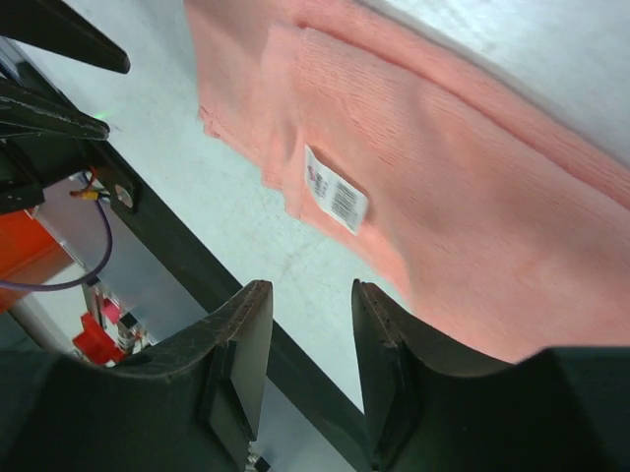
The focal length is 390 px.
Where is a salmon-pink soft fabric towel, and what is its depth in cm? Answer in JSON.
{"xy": [497, 221], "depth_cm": 16.4}
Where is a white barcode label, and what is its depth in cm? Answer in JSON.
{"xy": [338, 199], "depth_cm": 21.0}
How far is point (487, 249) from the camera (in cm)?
17.3
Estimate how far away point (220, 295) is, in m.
0.45
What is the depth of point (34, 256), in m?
1.09
